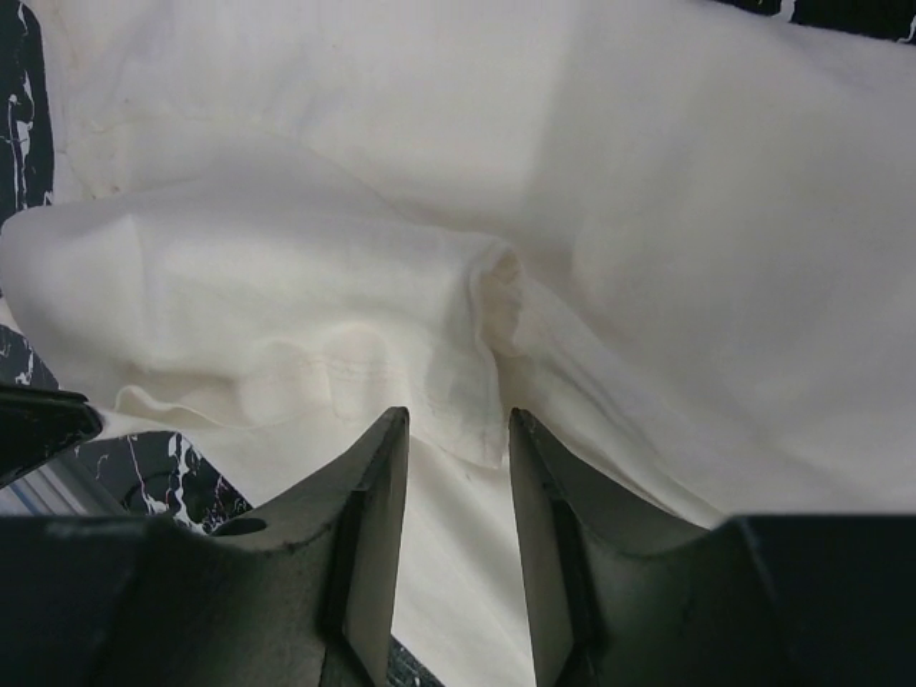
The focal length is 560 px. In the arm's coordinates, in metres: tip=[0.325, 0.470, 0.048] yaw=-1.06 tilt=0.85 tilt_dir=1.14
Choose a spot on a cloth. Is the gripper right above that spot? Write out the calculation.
Cloth: pixel (619, 218)
Where the gripper would land: (483, 409)
Gap right in the image ≈ 0.031 m
Gap up in the image ≈ 0.054 m
Image right, in the arm's axes = (cos(yaw), sin(yaw)) = (cos(-1.06), sin(-1.06)) = (0.489, -0.872)
Image up, in the arm's axes = (-sin(yaw), cos(yaw)) = (0.872, 0.489)
Move = gap right · image right + gap up · image up = 0.031 · (0.489, -0.872) + 0.054 · (0.872, 0.489) = (0.062, -0.001) m
Target = tip + move = (0.325, 0.470) + (0.062, -0.001) = (0.387, 0.469) m
Distance to move = √(0.062² + (-0.001)²) = 0.062 m
Lined up (within 0.02 m)? 0.062 ≥ 0.02, so no
